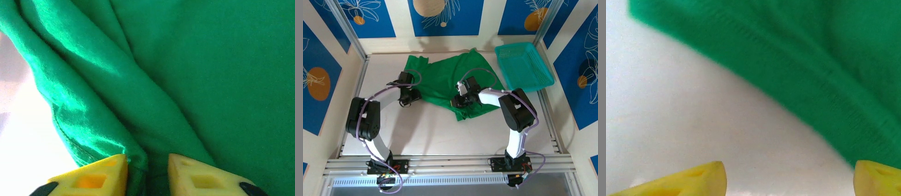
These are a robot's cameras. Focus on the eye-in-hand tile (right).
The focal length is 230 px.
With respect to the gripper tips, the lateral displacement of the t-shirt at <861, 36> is 0.036 m to the right.
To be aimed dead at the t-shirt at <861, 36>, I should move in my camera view up.
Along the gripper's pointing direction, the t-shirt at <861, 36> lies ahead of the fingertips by 0.046 m.
